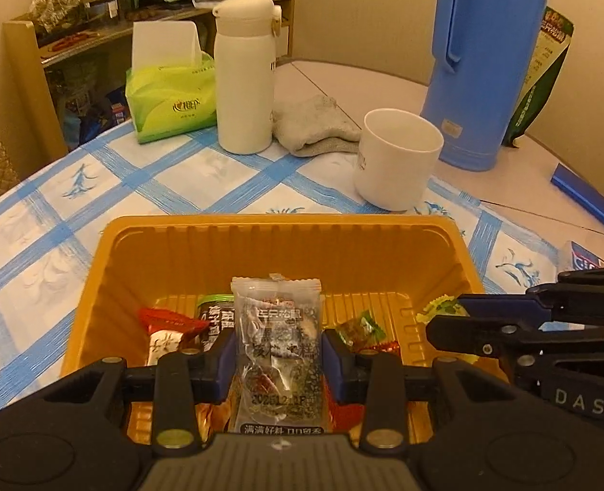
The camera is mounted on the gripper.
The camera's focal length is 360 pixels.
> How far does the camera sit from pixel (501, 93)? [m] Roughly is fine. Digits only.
0.38
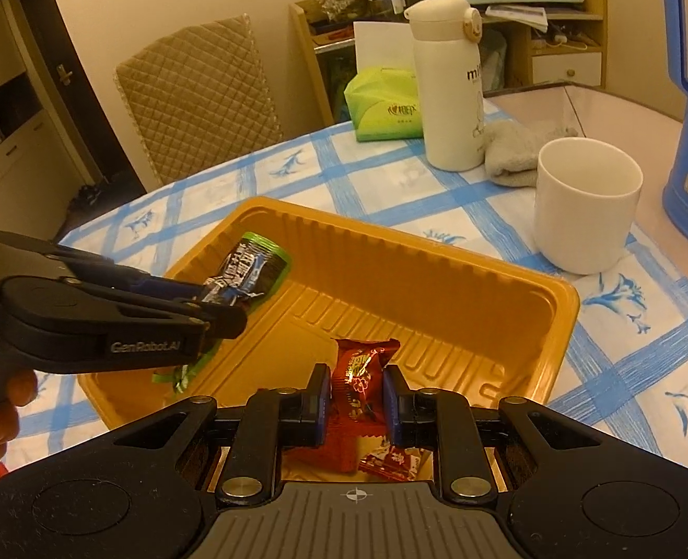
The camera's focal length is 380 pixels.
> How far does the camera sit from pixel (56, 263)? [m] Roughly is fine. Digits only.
0.15
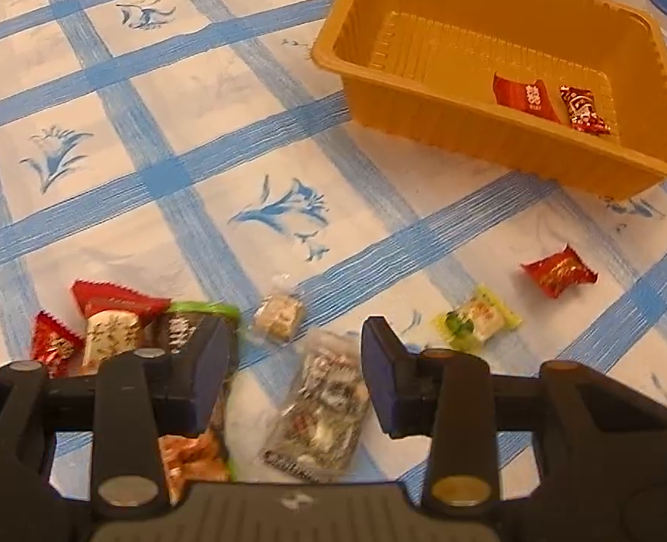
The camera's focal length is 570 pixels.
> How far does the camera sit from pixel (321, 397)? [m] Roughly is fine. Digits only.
0.26
